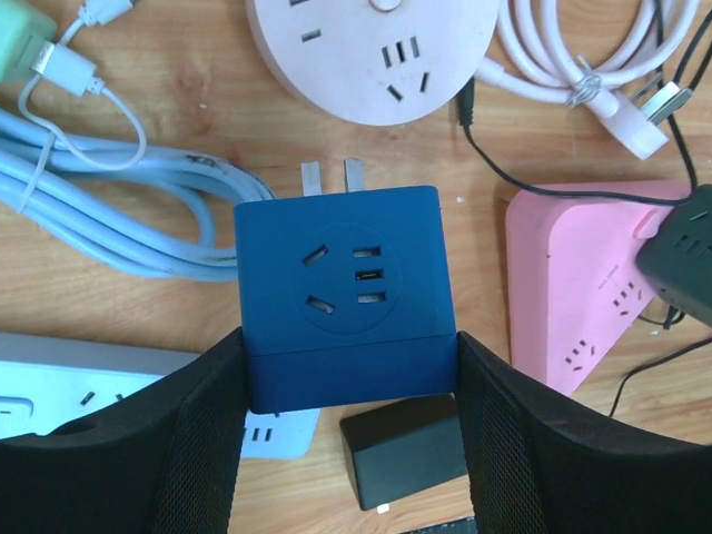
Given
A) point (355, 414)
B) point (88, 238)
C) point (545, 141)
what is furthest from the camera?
point (355, 414)

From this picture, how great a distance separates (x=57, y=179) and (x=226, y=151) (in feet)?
0.224

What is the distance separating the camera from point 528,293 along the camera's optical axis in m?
0.251

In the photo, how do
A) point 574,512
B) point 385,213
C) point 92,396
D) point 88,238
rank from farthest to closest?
point 92,396 → point 88,238 → point 385,213 → point 574,512

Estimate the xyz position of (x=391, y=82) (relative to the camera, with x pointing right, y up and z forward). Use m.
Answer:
(0.014, 0.075, 0.196)

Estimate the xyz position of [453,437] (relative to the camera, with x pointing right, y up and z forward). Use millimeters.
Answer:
(56, -98, 273)

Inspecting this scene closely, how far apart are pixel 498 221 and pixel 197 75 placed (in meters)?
0.170

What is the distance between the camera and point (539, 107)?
251 mm

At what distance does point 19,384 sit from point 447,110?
0.743 ft

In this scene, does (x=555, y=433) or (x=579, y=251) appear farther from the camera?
(x=579, y=251)

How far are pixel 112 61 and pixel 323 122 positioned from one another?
0.089 metres

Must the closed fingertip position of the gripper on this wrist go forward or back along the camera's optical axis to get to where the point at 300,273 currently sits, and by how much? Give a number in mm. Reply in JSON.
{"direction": "back", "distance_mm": 20}

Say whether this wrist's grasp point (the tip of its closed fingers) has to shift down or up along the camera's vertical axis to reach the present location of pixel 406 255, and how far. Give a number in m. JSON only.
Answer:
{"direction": "up", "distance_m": 0.023}

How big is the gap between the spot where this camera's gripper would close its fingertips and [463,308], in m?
0.147

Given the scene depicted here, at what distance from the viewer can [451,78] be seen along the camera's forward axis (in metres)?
0.202

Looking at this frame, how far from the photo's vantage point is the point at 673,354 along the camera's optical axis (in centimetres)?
34.7

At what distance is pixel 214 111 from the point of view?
207 mm

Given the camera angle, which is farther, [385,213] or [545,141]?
[545,141]

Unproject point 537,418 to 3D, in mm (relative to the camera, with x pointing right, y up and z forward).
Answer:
(30, -25, 78)

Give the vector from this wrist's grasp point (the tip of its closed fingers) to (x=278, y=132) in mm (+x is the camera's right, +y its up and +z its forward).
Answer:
(-35, 81, 69)

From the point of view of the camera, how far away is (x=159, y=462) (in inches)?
2.93

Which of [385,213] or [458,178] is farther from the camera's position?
[458,178]

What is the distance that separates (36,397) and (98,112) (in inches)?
4.78

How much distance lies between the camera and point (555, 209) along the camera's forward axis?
0.718ft

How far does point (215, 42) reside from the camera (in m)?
0.198

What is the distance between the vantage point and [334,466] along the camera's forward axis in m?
0.295

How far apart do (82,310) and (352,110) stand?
0.499ft
